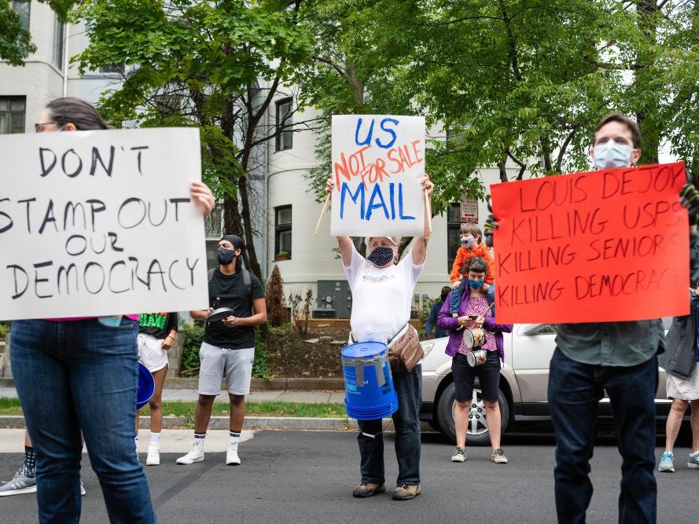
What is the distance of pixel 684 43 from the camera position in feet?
38.6

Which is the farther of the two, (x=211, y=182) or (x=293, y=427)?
(x=211, y=182)

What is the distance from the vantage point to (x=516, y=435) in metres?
9.53

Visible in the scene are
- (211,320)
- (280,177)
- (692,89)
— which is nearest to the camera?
(211,320)

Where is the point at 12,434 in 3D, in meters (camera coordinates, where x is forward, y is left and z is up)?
(9.62, 4.27, -2.18)

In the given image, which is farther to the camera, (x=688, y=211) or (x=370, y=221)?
(x=370, y=221)

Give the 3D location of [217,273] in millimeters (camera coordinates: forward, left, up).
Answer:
(7166, 1246, -111)

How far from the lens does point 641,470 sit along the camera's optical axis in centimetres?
331

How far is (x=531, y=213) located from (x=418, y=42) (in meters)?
9.38

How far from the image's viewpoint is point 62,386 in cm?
300

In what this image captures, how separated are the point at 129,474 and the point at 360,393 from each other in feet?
8.19

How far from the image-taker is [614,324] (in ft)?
11.2

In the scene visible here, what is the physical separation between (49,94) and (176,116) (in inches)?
468

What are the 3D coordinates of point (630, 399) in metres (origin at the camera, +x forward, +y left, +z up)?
(3.34, -1.23, -0.60)

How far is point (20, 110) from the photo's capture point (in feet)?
75.9

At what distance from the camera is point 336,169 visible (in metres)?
5.41

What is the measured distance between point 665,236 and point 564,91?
319 inches

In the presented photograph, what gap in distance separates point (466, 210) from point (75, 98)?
10509 mm

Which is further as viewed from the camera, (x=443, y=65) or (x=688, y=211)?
(x=443, y=65)

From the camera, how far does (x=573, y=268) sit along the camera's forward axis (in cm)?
358

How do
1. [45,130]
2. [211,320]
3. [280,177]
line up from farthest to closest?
[280,177] > [211,320] > [45,130]

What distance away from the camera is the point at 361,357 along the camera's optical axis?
5.16m

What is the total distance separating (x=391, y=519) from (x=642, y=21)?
10.4 metres
